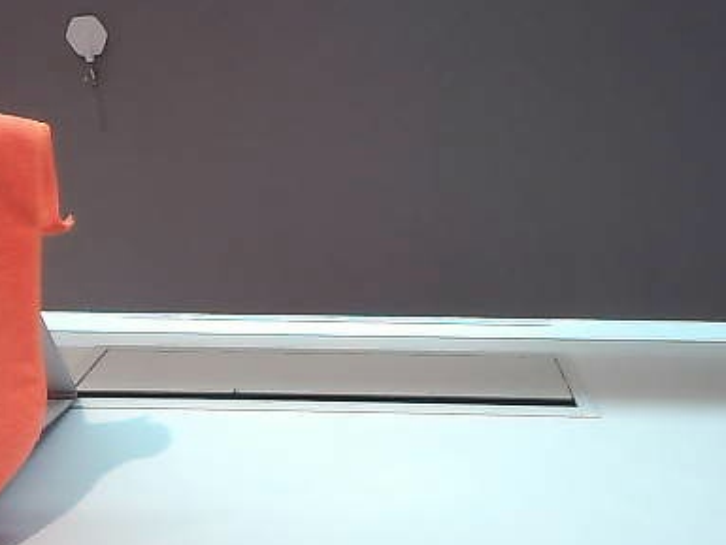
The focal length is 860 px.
Estimate the camera's range to the spot at (611,336). Give it in centimetres.
approximately 74.8 cm
What is the depth value of the spot at (310,8) in centimetres?
approximately 65.8 cm
What's the depth to the spot at (355,232) in centimetres?
approximately 71.1 cm
